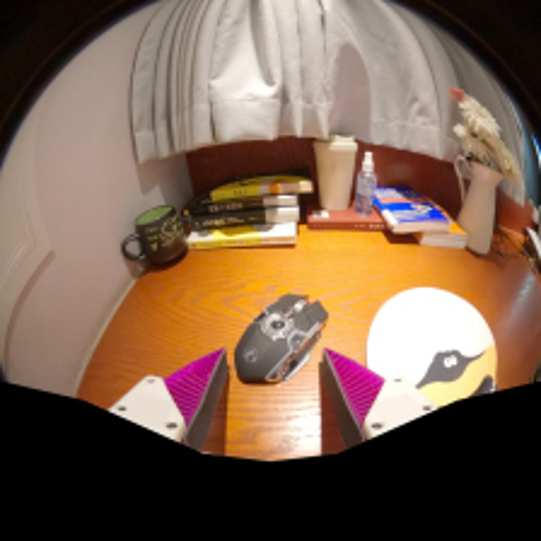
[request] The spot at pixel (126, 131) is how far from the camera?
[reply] 264mm
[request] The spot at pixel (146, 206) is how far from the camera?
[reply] 379mm
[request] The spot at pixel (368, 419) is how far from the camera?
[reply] 66mm
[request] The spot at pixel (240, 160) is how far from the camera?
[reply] 521mm
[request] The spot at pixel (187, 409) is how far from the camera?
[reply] 77mm
